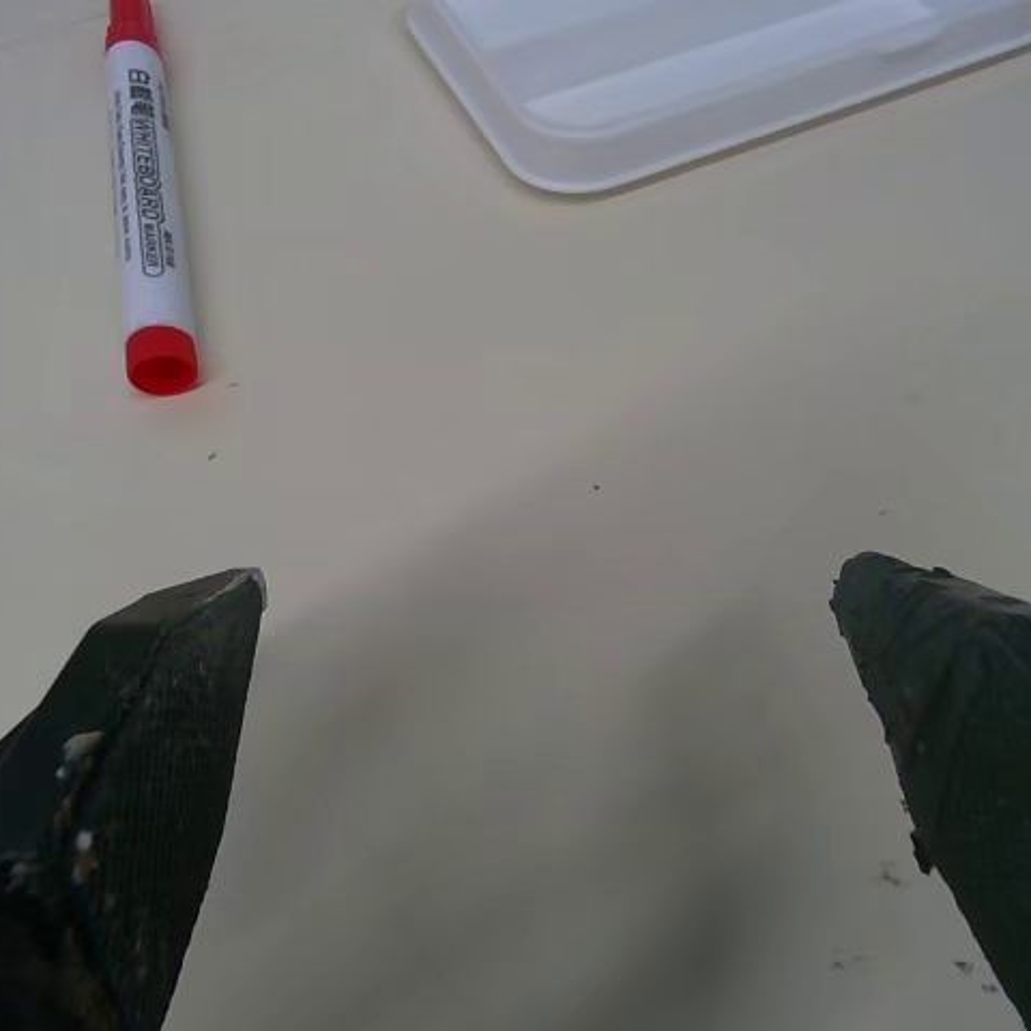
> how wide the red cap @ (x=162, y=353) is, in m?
roughly 0.013 m
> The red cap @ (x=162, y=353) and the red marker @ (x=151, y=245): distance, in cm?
Around 3.2 cm.
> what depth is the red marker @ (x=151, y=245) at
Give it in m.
Looks like 0.182 m.
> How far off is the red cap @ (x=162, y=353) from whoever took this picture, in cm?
I'd say 16.5 cm.
